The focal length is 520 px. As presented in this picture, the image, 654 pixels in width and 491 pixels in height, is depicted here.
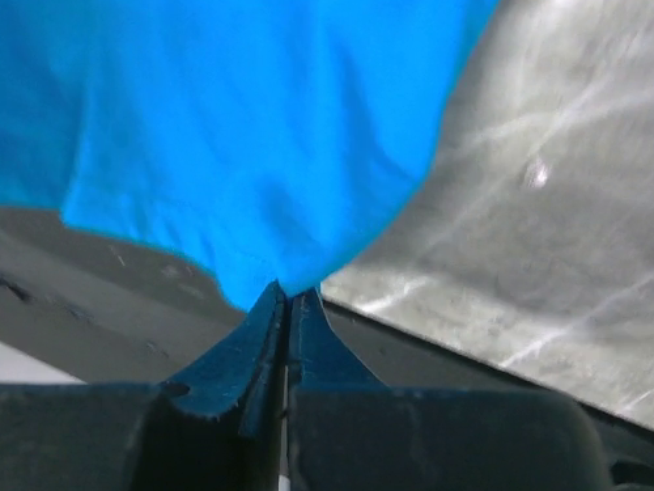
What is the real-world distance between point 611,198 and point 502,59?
0.049m

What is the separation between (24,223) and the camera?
22.9 centimetres

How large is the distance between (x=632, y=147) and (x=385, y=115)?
0.212ft

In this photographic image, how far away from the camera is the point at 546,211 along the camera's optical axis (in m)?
0.151

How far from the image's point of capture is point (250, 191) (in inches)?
6.34

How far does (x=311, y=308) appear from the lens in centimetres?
12.1

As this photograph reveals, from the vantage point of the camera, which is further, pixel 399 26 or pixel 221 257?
pixel 221 257

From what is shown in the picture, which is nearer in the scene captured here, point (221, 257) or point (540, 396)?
point (540, 396)

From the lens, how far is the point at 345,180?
14.9 centimetres

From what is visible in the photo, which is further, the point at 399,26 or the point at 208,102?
the point at 208,102

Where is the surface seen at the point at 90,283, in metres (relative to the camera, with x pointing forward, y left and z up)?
(0.235, 0.110, -0.018)

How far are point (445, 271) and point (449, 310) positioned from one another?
0.055ft

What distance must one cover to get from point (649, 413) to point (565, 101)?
4.45 inches

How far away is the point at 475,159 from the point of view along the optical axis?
150mm

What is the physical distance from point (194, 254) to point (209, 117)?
49 millimetres

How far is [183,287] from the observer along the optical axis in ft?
0.708

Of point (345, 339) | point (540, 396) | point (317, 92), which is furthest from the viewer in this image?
point (345, 339)

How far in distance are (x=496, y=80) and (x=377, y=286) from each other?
81mm

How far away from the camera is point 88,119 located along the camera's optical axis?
0.169 m

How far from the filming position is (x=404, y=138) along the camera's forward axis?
142 millimetres

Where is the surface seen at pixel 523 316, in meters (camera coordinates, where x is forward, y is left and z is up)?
(0.173, -0.065, -0.023)

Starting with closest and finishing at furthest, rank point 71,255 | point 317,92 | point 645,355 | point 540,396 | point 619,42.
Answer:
point 540,396 → point 619,42 → point 317,92 → point 645,355 → point 71,255

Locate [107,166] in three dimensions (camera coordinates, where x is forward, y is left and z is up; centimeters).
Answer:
(17.3, 7.5, 2.7)
